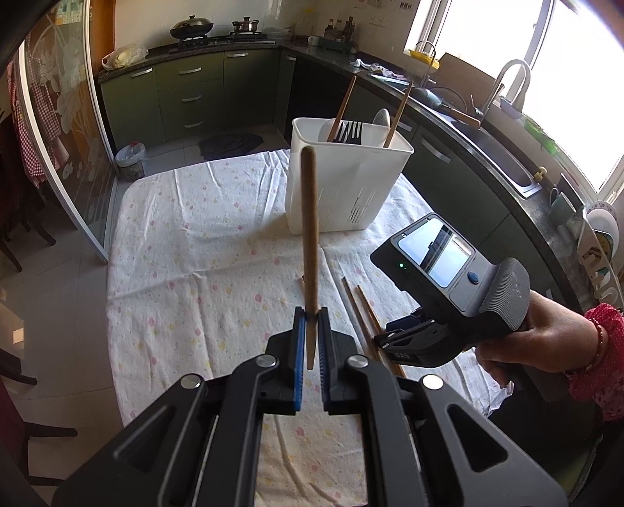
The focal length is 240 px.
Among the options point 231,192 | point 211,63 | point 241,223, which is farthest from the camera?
point 211,63

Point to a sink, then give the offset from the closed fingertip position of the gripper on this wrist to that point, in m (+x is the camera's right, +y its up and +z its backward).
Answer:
(503, 156), offset (0.830, 0.462, -0.578)

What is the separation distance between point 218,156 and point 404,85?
131.8 cm

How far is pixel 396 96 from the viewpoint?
2.220 ft

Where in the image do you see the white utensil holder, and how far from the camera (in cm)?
[347,187], 28.8 cm

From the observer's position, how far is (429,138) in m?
0.633

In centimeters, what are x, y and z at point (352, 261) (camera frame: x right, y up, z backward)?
(6.1, -0.7, -34.1)

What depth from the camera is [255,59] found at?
1.222 meters

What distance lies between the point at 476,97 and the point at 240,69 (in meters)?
1.474

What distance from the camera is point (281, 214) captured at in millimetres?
372

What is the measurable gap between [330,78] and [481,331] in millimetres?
1235

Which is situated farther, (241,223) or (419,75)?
(419,75)

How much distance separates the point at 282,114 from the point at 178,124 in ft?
2.598

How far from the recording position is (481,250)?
59.6cm

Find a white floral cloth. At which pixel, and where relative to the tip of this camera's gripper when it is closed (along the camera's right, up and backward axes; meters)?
(187, 242), offset (-0.176, 0.055, -0.184)

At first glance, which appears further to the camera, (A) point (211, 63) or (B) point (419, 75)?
(A) point (211, 63)

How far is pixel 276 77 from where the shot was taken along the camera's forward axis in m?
1.414

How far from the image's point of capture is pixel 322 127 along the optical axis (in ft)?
0.863

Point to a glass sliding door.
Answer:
[62,148]

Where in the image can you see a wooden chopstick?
[309, 234]

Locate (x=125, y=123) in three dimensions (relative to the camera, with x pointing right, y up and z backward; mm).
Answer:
(-1295, 937, -1113)

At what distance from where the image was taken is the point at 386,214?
0.417 metres
